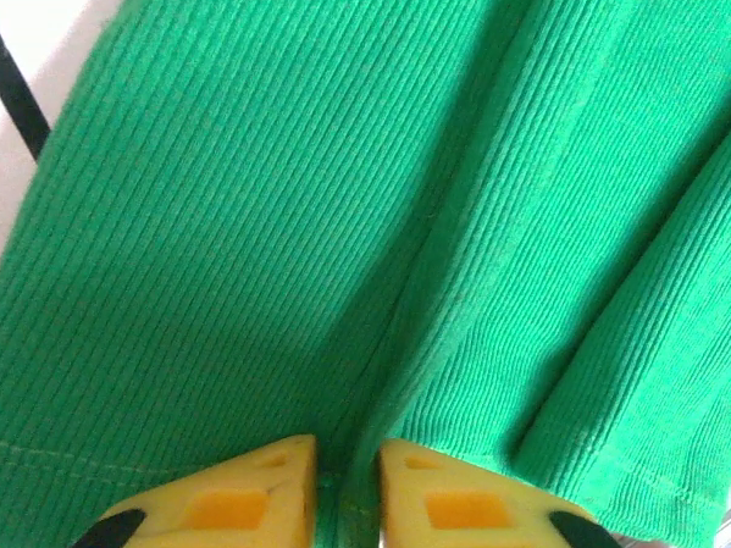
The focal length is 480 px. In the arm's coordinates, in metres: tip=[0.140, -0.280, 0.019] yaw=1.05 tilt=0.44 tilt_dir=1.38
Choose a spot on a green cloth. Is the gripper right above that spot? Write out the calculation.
Green cloth: at (353, 217)
Going straight down, the gripper lands at: (345, 460)
Offset right in the image ≈ 0.002 m
Offset up in the image ≈ 0.047 m
Image right, in the arm's axes = (cos(yaw), sin(yaw)) = (cos(1.05), sin(1.05)) = (0.498, 0.867)
Image up, in the arm's axes = (-sin(yaw), cos(yaw)) = (-0.867, 0.498)
Move = offset right × image right + offset up × image up = 0.002 × (0.498, 0.867) + 0.047 × (-0.867, 0.498) = (-0.040, 0.025) m
New position = tip + move = (0.140, -0.280) + (-0.040, 0.025) = (0.100, -0.255) m
Distance to move = √((-0.040)² + 0.025²) = 0.047 m
Lined up (within 0.02 m)? 0.047 ≥ 0.02, so no
